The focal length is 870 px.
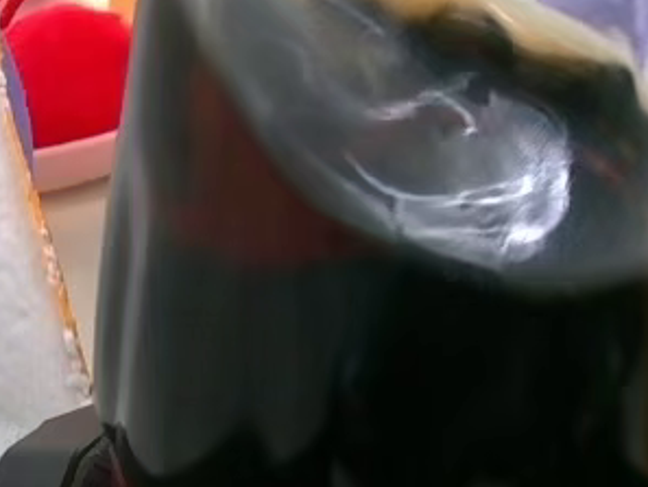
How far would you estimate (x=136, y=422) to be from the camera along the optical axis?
0.205 ft

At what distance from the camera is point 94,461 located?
0.075 meters

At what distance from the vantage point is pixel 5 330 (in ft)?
0.398

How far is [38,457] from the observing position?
0.251 feet

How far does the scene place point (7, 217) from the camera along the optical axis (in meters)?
0.116
